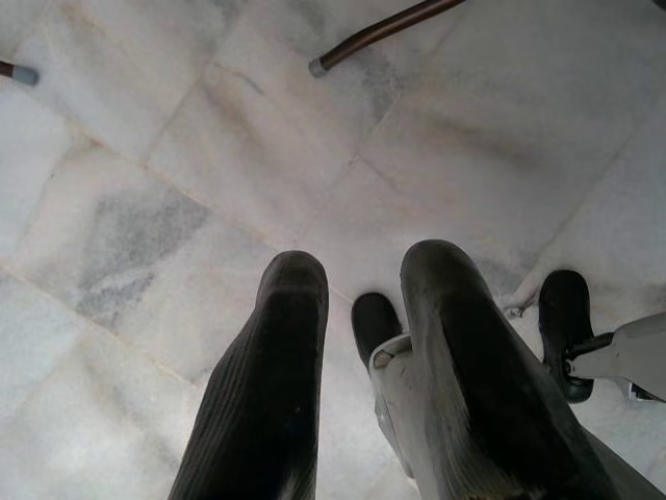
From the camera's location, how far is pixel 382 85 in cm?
67.3

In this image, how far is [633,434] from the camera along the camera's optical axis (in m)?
0.647

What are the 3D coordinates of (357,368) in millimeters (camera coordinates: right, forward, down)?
(33, 653, 185)

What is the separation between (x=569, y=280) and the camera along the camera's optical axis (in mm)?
629

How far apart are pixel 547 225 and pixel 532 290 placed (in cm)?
10.3

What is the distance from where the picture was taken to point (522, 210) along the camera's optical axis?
653 mm

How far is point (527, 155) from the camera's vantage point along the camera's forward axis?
666mm

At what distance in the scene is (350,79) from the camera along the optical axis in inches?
26.55

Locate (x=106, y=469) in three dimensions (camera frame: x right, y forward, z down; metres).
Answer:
(-0.364, 0.663, 0.349)

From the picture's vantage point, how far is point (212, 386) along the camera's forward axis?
77 millimetres

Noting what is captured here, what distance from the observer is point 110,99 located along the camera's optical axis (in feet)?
2.254

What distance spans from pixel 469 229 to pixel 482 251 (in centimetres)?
3.9

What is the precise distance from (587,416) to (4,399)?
0.922 meters

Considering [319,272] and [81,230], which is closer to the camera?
[319,272]

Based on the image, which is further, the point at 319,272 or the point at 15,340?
the point at 15,340

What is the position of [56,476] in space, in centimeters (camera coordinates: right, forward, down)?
(-44.4, 66.6, 36.2)

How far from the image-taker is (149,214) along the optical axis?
0.669 metres

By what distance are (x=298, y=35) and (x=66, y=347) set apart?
2.040 ft

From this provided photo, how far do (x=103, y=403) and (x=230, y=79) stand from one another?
55.6 cm

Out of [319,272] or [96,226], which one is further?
[96,226]

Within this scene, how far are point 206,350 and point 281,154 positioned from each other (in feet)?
1.083
